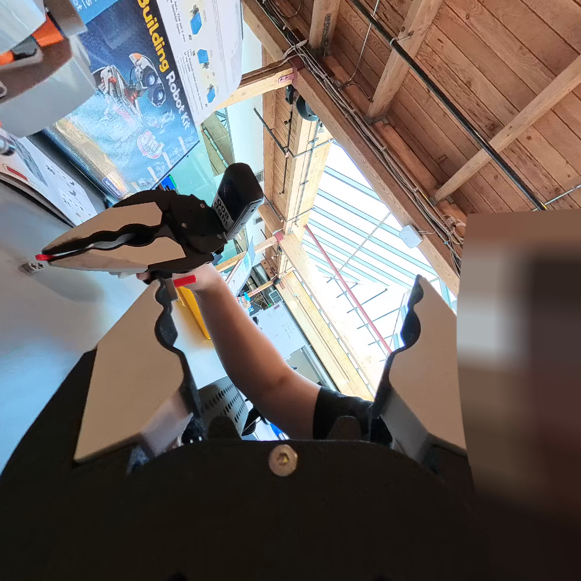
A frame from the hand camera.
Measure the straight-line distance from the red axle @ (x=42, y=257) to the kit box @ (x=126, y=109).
13 inches.
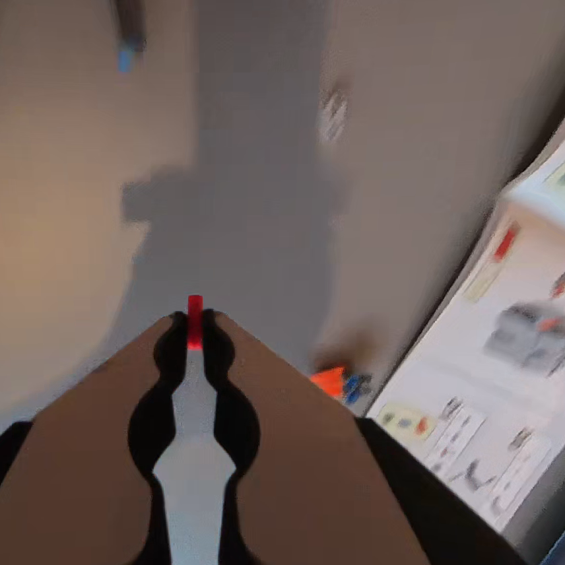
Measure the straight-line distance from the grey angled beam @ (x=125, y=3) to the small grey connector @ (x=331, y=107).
4 inches.
